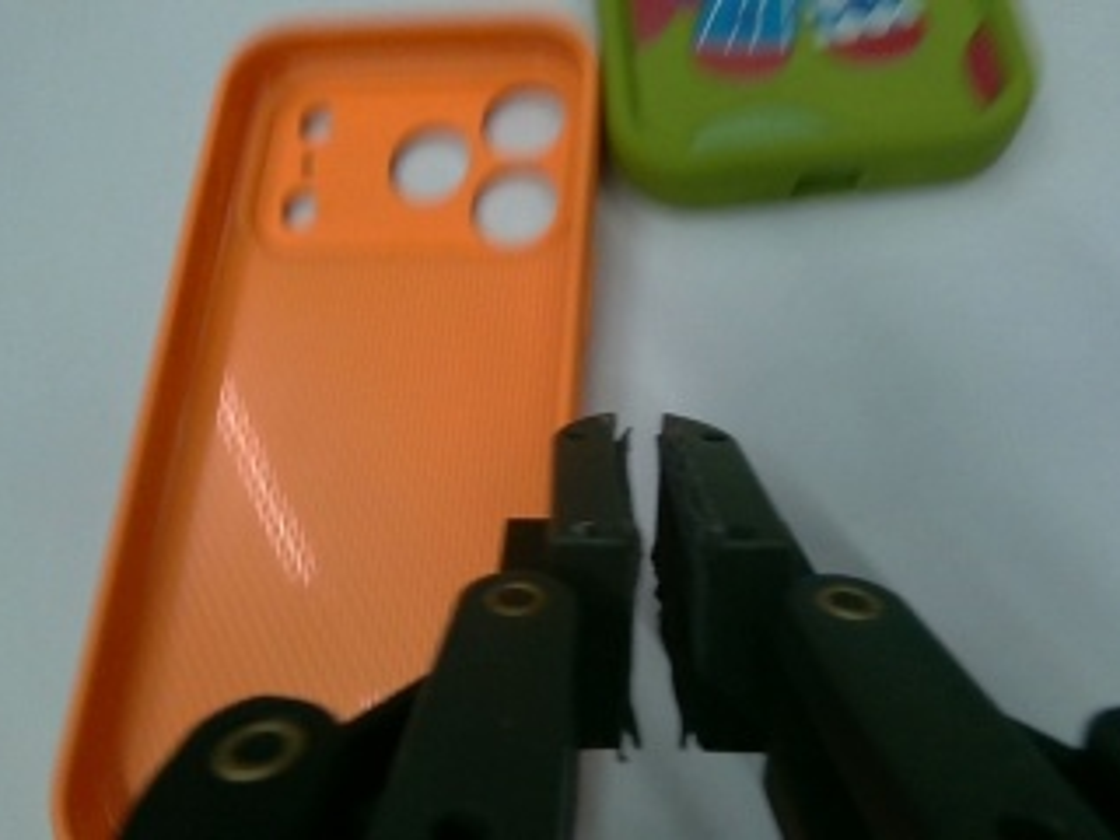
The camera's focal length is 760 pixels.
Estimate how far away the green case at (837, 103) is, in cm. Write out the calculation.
Real span: about 7.1 cm
Edge pixels: (607, 103), (1027, 103)
Span in pixels = 1027 - 607 = 420 px
Depth = focal length * real span / span in pixels = 760 * 7.1 / 420 = 12.8 cm
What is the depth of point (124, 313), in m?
0.153
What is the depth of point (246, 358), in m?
0.144
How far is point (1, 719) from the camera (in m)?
0.131
